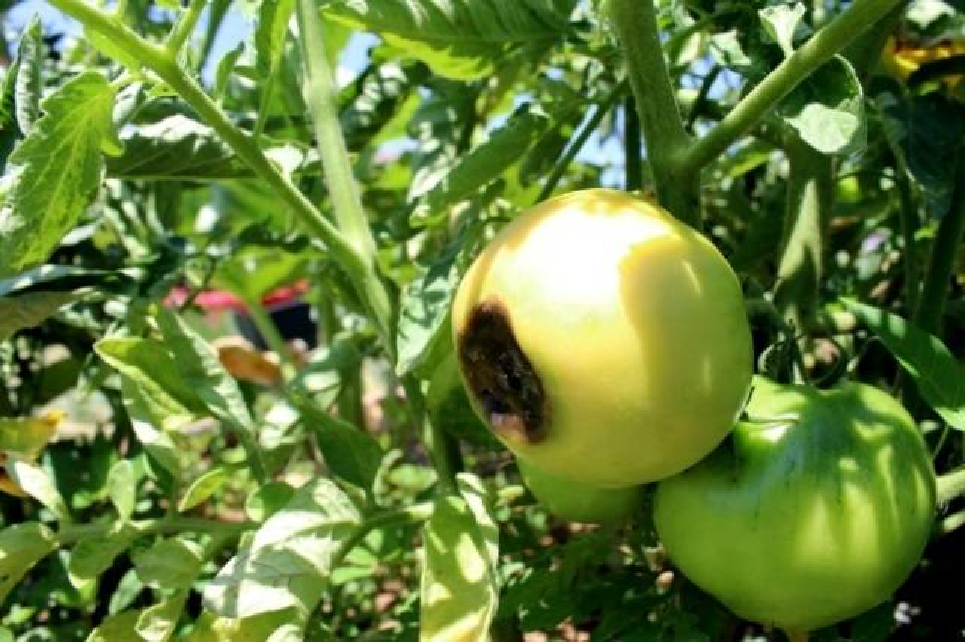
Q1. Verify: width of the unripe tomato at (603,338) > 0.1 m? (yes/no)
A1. No.

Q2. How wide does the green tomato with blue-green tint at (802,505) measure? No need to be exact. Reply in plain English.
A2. The width of the green tomato with blue-green tint at (802,505) is 0.07 m.

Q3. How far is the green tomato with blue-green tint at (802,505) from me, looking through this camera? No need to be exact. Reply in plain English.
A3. The depth of the green tomato with blue-green tint at (802,505) is 0.43 m.

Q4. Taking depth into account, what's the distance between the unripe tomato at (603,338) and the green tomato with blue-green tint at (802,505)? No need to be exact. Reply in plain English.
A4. The Euclidean distance from the unripe tomato at (603,338) to the green tomato with blue-green tint at (802,505) measures 0.08 m.

